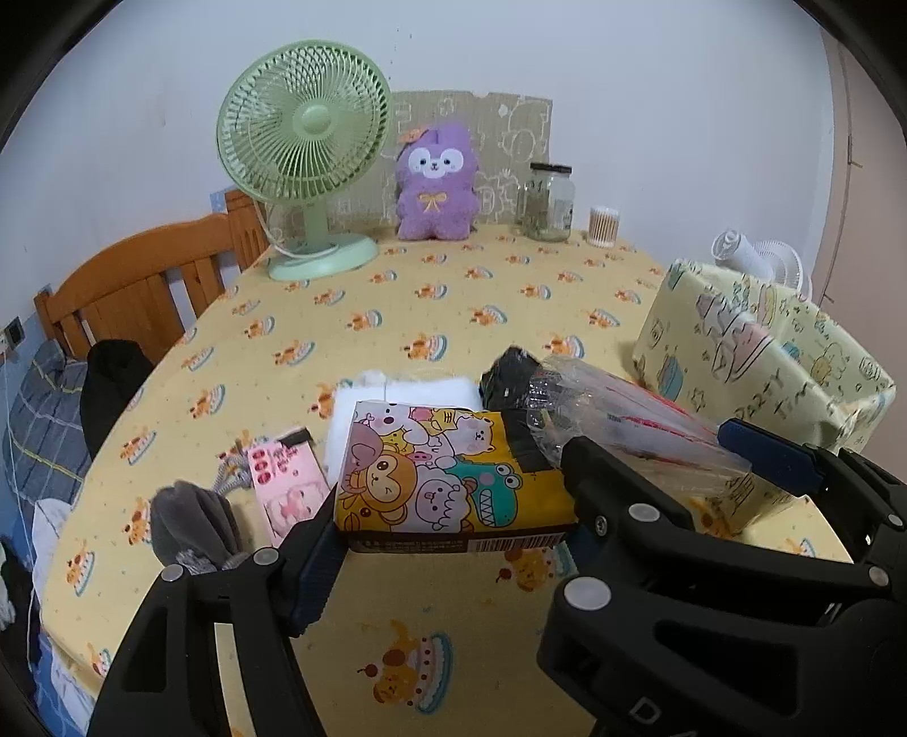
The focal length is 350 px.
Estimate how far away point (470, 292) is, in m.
0.373
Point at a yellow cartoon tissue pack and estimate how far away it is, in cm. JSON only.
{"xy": [426, 479], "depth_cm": 10.4}
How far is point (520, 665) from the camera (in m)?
0.110
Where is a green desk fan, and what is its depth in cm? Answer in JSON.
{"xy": [304, 121], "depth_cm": 26.0}
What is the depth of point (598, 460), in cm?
9.2
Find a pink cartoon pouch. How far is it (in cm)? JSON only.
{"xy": [288, 479], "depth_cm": 17.1}
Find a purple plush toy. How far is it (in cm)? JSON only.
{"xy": [436, 170], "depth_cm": 48.0}
